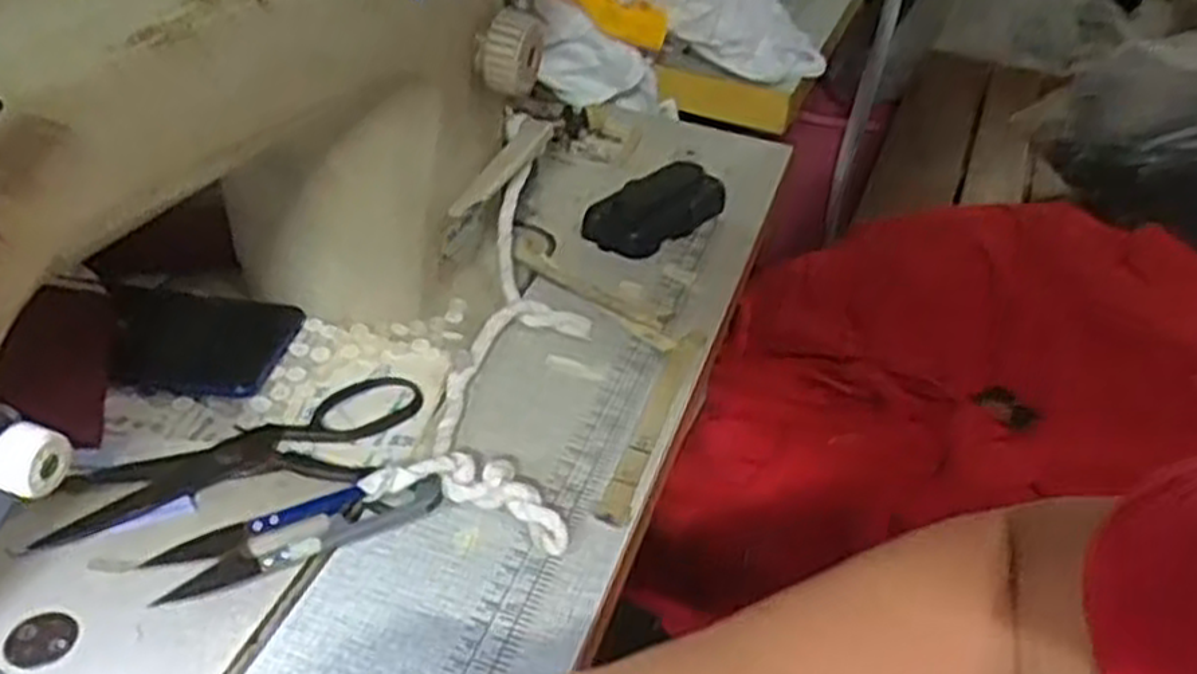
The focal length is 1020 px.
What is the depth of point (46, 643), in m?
0.376
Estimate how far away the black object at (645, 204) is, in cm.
66.6
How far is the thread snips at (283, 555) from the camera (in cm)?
42.3
